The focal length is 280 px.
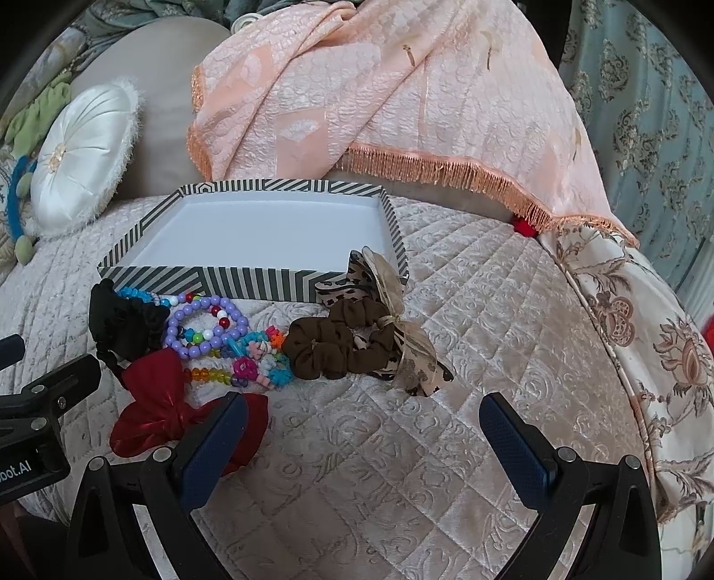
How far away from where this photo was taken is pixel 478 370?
209mm

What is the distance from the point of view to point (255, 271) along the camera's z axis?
211 millimetres

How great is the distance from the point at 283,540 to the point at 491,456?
0.141 m

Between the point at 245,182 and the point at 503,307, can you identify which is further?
the point at 245,182

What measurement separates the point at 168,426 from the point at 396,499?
137 millimetres

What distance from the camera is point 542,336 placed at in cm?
24.8

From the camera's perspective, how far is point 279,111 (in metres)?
0.368

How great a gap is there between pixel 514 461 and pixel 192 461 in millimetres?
100

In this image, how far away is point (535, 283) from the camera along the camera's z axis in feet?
1.065

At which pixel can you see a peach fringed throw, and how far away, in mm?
(401,98), 342 mm

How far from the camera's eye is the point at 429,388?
0.558 feet

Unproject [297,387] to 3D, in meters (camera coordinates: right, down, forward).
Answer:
(-0.041, 0.047, 0.179)

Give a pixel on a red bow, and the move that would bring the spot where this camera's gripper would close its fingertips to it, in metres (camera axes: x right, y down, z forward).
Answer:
(165, 411), offset (-0.117, 0.020, -0.001)

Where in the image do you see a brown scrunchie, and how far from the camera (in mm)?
(335, 344), 170 mm

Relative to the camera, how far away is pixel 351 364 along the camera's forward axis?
7.09 inches

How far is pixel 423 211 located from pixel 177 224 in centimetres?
38.8

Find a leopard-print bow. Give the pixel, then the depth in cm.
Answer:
(401, 330), 18.9 cm

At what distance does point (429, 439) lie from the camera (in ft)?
0.534

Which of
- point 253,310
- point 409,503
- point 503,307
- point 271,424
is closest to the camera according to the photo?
point 409,503

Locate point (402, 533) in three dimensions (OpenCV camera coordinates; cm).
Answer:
(2.4, 11.9, 11.6)

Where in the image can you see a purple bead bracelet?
(201, 326)

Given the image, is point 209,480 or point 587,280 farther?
point 587,280
